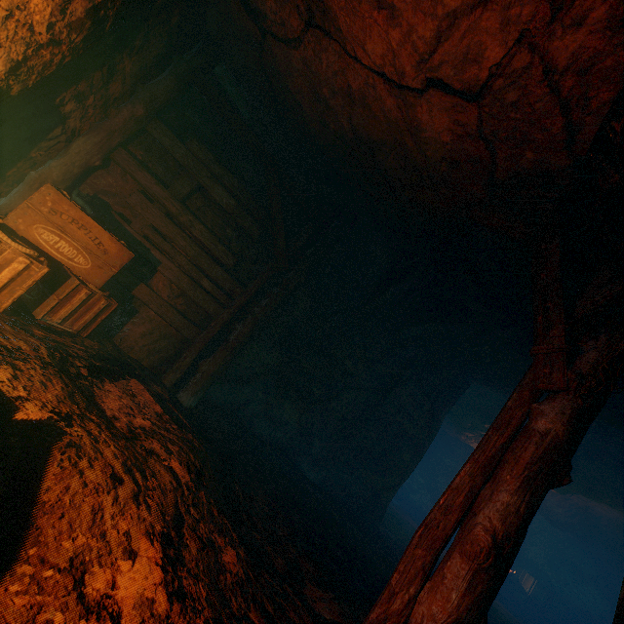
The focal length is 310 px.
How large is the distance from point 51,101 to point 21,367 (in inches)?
130

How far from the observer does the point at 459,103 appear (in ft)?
9.89

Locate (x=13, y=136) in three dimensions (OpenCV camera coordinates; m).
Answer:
(-3.56, -2.08, 3.71)

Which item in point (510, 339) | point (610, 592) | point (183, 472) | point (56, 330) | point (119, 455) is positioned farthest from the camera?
point (610, 592)

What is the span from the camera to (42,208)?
332cm

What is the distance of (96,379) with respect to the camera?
3.29 meters

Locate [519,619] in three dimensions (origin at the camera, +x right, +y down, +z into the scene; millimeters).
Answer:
(8783, 13041, 13227)

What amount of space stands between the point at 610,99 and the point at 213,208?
5.12 meters

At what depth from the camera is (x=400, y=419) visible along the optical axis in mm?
7734

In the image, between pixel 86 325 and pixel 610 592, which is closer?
pixel 86 325

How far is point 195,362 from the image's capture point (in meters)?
5.71

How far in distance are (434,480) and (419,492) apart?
1597mm

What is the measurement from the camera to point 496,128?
3031mm

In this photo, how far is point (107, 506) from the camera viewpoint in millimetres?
1972

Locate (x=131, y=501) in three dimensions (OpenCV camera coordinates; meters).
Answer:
(-1.23, 1.29, 2.12)

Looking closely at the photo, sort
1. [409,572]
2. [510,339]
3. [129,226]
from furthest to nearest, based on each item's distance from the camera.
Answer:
1. [510,339]
2. [129,226]
3. [409,572]

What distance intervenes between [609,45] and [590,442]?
9.81 meters

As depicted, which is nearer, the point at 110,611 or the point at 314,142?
the point at 110,611

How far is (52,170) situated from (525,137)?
221 inches

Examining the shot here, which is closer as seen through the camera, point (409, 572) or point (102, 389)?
point (409, 572)

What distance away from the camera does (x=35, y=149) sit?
13.4 feet

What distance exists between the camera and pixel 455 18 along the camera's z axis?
8.42ft

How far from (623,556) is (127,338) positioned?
71.2 feet
